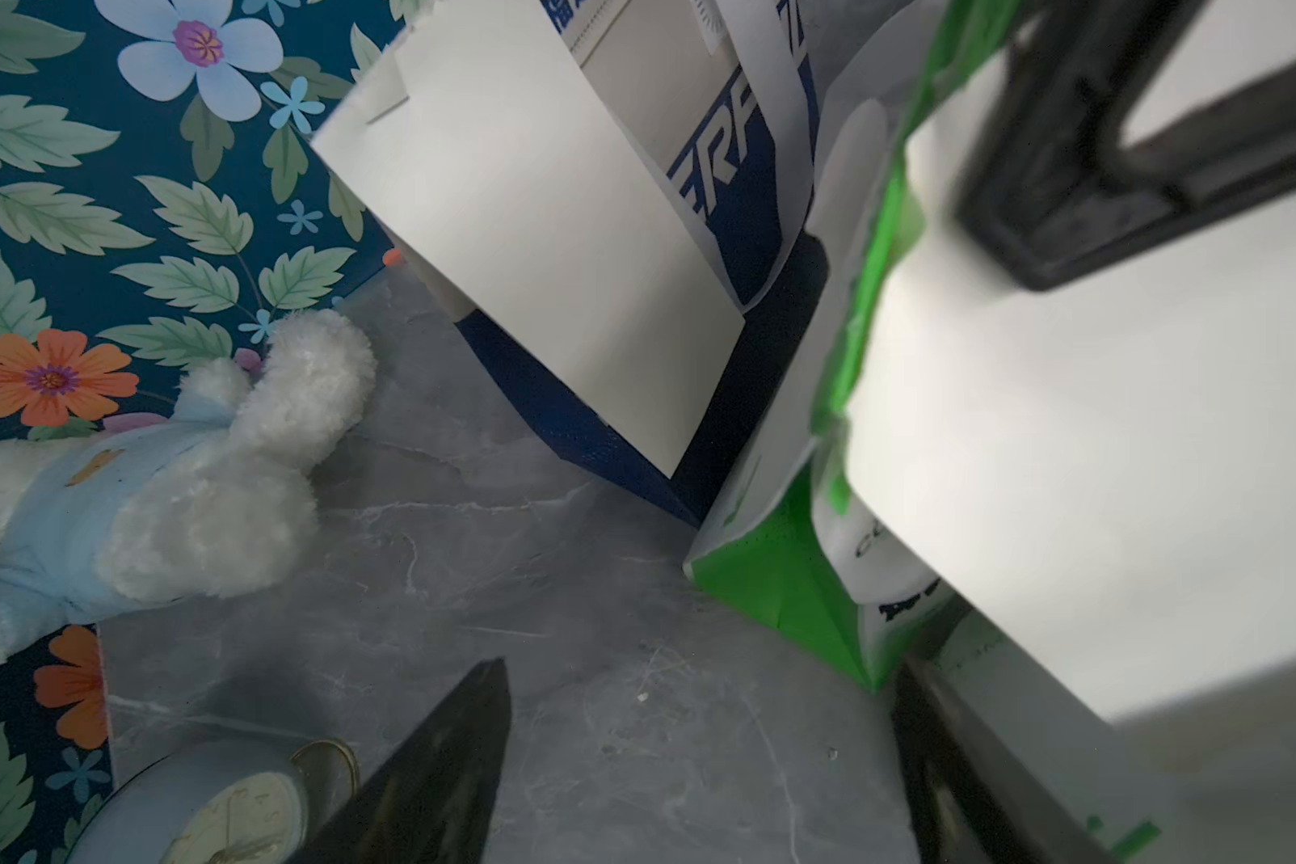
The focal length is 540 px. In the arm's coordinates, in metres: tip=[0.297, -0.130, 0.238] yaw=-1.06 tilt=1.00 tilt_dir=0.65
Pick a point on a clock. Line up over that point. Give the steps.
Clock: pixel (216, 805)
Spot straight below the gripper: (803, 704)
Gap right in the image ≈ -0.279 m
Gap up in the image ≈ -0.041 m
Image right, in the arm's axes = (cos(yaw), sin(yaw)) = (cos(-1.06), sin(-1.06)) = (0.489, -0.872)
Image up, in the arm's axes = (-sin(yaw), cos(yaw)) = (0.872, 0.489)
Move = gap right * image right + gap up * image up = -0.279 * (0.489, -0.872) + (-0.041) * (0.872, 0.489) = (-0.172, 0.223) m
New position = tip + move = (0.297, -0.130) + (-0.172, 0.223) = (0.125, 0.093) m
Distance to move = sqrt((-0.172)^2 + 0.223^2) = 0.282 m
Already lined up (within 0.02 m)? 0.282 >= 0.02, so no
